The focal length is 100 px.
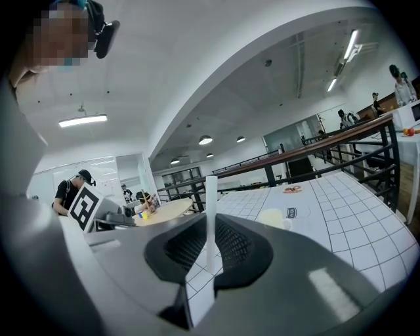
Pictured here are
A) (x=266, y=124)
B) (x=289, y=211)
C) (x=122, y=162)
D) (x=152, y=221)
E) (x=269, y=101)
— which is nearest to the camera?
(x=289, y=211)

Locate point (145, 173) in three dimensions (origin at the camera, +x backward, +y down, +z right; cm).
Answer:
(-294.8, 25.3, -219.6)

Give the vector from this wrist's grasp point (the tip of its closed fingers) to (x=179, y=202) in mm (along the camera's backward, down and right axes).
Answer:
(-1219, 445, -433)

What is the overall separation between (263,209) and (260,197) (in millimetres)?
168

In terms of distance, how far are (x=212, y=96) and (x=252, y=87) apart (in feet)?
5.08

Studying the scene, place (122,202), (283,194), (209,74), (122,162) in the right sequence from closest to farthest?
(283,194), (209,74), (122,202), (122,162)

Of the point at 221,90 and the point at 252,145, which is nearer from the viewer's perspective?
the point at 221,90

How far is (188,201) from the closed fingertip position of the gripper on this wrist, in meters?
1.24

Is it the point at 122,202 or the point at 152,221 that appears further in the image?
the point at 122,202

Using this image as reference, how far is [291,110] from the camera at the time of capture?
12.465 ft

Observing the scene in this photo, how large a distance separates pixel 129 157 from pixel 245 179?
5884 millimetres

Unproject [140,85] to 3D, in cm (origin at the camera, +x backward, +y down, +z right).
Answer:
(-178.6, -207.6, -180.3)

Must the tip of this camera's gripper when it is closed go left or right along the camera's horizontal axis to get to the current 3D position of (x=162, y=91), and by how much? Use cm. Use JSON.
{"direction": "left", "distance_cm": 113.2}

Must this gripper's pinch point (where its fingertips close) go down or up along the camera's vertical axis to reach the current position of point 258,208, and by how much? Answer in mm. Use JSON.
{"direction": "down", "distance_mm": 184}

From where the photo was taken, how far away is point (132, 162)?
2986 millimetres

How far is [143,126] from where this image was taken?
3.03 meters

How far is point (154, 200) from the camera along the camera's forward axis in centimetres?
135.5

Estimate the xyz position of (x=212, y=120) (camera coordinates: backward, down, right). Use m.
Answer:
(-4.522, -2.233, 0.082)

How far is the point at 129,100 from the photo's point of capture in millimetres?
2019

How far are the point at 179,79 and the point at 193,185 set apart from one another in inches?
75.67

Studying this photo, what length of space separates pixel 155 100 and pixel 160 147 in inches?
52.42

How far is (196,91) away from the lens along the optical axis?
1.15m

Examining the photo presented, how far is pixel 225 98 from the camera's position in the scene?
3274mm

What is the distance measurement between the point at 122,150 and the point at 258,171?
255.04 inches

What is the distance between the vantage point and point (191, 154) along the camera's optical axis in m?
5.76

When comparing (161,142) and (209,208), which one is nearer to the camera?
(209,208)

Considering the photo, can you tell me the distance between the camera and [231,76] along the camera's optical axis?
2.35 meters
